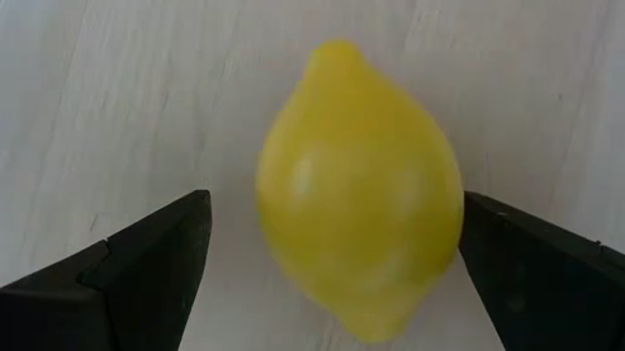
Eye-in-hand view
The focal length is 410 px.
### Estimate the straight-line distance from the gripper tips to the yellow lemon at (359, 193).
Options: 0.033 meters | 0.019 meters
0.033 meters

